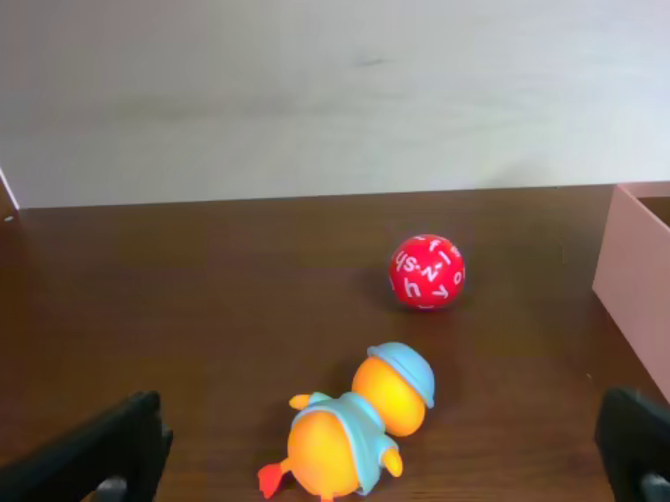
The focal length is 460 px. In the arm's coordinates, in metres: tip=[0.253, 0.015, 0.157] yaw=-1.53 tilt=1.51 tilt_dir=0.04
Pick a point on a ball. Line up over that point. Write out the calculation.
Ball: pixel (426, 272)
Going straight down, the gripper lands: below the picture
Offset right in the picture ≈ 0.027 m
Offset up in the picture ≈ 0.246 m
Picture right, in the arm's axes = (cos(yaw), sin(yaw)) = (cos(-1.53), sin(-1.53)) = (0.041, -0.999)
Picture up, in the arm's axes = (-sin(yaw), cos(yaw)) = (0.999, 0.041)
Move = offset right * picture right + offset up * picture up = 0.027 * (0.041, -0.999) + 0.246 * (0.999, 0.041) = (0.247, -0.017) m
New position = tip + move = (0.253, 0.015) + (0.247, -0.017) = (0.500, -0.002) m
Distance to move = sqrt(0.247^2 + (-0.017)^2) = 0.248 m
Already lined up (within 0.02 m)? 0.248 >= 0.02, so no
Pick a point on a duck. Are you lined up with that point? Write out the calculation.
Duck: pixel (356, 427)
Going straight down, the gripper lands: below the picture
Offset right in the picture ≈ -0.022 m
Offset up in the picture ≈ 0.101 m
Picture right, in the arm's axes = (cos(yaw), sin(yaw)) = (cos(-1.53), sin(-1.53)) = (0.041, -0.999)
Picture up, in the arm's axes = (-sin(yaw), cos(yaw)) = (0.999, 0.041)
Move = offset right * picture right + offset up * picture up = -0.022 * (0.041, -0.999) + 0.101 * (0.999, 0.041) = (0.100, 0.026) m
New position = tip + move = (0.253, 0.015) + (0.100, 0.026) = (0.353, 0.041) m
Distance to move = sqrt(0.100^2 + 0.026^2) = 0.103 m
Lined up (within 0.02 m)? 0.103 >= 0.02, so no
